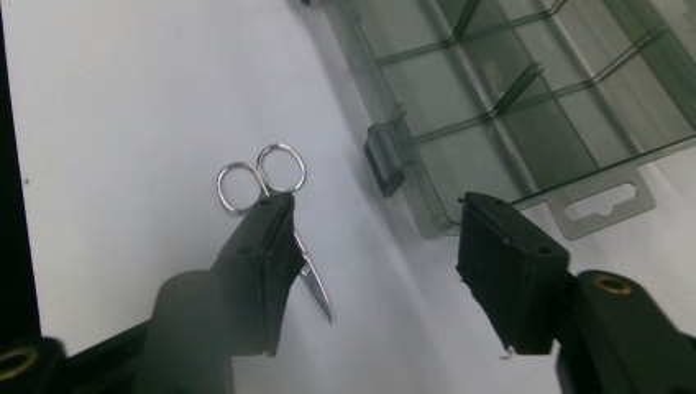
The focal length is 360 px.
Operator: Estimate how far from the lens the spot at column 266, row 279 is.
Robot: It's 7.2 cm away.
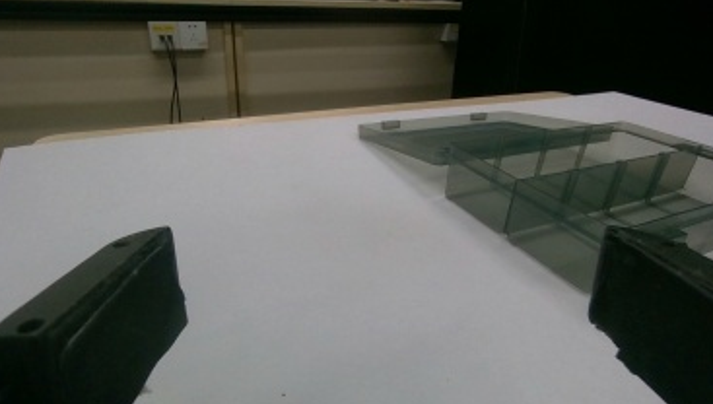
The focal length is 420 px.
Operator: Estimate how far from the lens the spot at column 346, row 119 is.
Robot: It's 47.1 cm away.
